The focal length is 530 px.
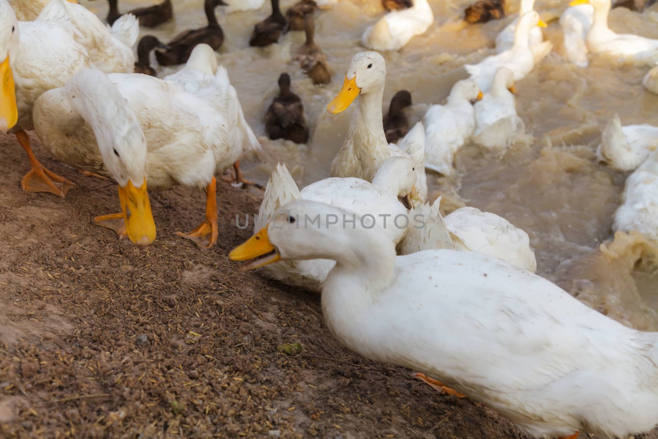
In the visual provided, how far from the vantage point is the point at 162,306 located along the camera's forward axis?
3.04 metres

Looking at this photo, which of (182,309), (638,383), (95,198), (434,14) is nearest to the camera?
(638,383)

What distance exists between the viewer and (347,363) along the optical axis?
3074mm

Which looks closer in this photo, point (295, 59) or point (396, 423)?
point (396, 423)

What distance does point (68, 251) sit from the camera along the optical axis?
3352mm

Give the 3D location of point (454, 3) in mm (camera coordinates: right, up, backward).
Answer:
(2383, 4095, -10125)

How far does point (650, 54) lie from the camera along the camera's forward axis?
25.6 ft

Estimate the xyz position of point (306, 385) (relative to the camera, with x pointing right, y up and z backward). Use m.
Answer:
(-0.11, -0.84, -2.71)

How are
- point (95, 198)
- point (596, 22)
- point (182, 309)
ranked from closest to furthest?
1. point (182, 309)
2. point (95, 198)
3. point (596, 22)

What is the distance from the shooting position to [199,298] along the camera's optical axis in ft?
10.6

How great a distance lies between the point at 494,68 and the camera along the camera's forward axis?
796cm

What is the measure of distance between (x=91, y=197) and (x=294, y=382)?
247 cm

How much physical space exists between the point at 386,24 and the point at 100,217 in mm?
6337

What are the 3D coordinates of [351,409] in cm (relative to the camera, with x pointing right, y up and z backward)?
(11, -92, -260)

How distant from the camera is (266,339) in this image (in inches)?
118

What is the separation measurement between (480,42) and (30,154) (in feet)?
24.5

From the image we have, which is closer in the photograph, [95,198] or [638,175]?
[95,198]

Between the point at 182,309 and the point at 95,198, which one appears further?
the point at 95,198

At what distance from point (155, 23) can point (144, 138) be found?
23.9 ft

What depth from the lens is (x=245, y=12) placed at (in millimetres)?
10008

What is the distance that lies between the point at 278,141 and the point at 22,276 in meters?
4.33

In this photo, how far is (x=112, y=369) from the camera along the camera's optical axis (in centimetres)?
240

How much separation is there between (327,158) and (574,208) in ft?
9.86
